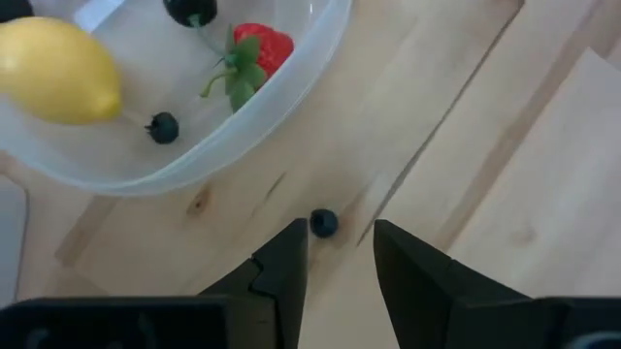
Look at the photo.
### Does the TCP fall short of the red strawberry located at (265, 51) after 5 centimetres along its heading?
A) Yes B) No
A) Yes

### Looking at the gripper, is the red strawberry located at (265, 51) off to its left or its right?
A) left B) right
A) left

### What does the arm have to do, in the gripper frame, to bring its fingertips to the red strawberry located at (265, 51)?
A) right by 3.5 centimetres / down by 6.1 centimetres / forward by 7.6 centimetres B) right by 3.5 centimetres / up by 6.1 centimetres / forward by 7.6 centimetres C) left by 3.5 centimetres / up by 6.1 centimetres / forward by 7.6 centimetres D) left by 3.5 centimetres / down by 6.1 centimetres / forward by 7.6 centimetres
C) left by 3.5 centimetres / up by 6.1 centimetres / forward by 7.6 centimetres

